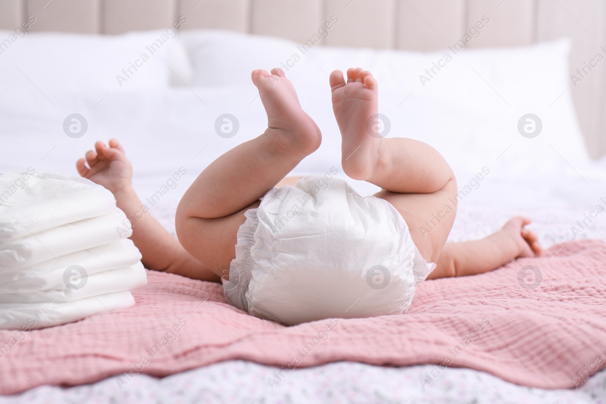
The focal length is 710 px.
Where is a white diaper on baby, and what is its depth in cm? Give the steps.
Position in the image: (323, 256)
Opposite edges: (232, 261), (432, 263)
Size in pixels = sqrt((432 - 232)^2 + (263 - 261)^2) = 200 px
Physical size: about 16.2 cm
Distance = focal length * physical size / size in pixels = 710 * 16.2 / 200 = 57.5 cm
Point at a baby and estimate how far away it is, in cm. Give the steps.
Position in the image: (320, 228)
Opposite edges: (80, 173), (534, 235)
Size in pixels = sqrt((534 - 80)^2 + (235 - 173)^2) = 458 px
Physical size: about 39.0 cm
Distance = focal length * physical size / size in pixels = 710 * 39.0 / 458 = 60.5 cm
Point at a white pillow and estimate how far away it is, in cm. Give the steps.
Position in the image: (438, 97)
Opposite edges: (186, 46), (577, 125)
Size in pixels = sqrt((577 - 186)^2 + (125 - 46)^2) = 399 px
Physical size: about 70.0 cm
Distance = focal length * physical size / size in pixels = 710 * 70.0 / 399 = 124.6 cm
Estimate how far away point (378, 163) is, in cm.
59.6
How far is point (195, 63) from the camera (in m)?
1.26
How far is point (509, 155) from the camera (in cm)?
114.8
